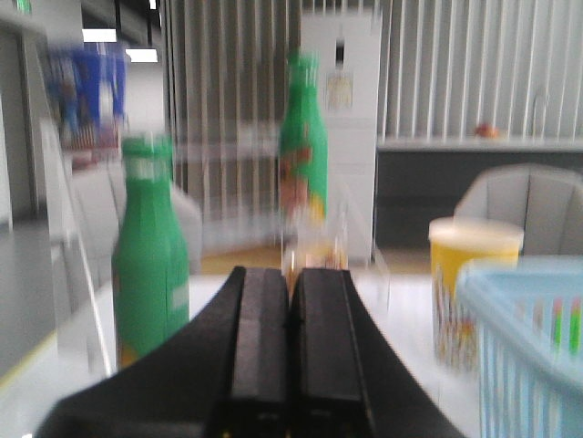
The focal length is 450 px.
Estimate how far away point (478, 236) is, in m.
0.608
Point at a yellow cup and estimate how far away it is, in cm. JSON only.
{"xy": [460, 241], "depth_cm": 57.9}
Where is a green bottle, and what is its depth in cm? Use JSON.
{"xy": [150, 255], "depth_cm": 37.8}
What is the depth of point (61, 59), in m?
0.458
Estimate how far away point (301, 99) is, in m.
0.561
